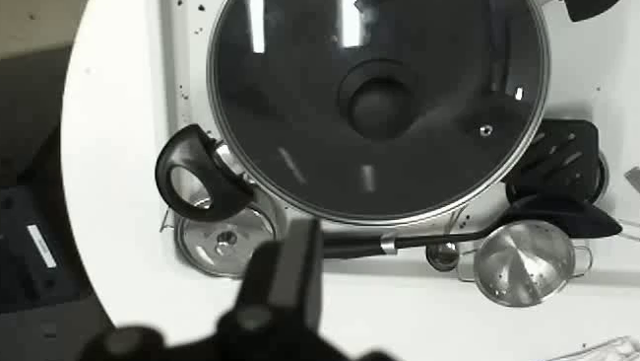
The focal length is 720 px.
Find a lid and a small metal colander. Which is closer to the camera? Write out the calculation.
Lid: pixel (380, 24), depth ≈ 51.4 cm
Small metal colander: pixel (523, 263), depth ≈ 68.0 cm
Depths: 51.4 < 68.0
Closer: lid
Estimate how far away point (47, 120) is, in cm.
110.2
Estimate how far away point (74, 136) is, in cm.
67.1
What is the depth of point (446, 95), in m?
0.539
